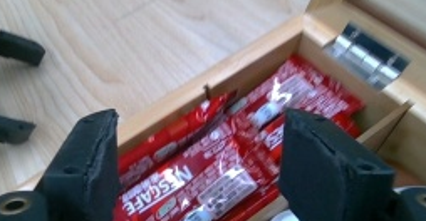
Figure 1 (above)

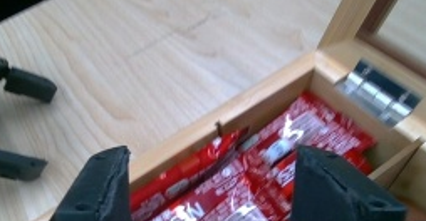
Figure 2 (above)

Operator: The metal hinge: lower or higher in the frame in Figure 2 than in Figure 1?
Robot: Lower
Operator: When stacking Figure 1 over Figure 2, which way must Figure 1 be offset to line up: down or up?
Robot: Down
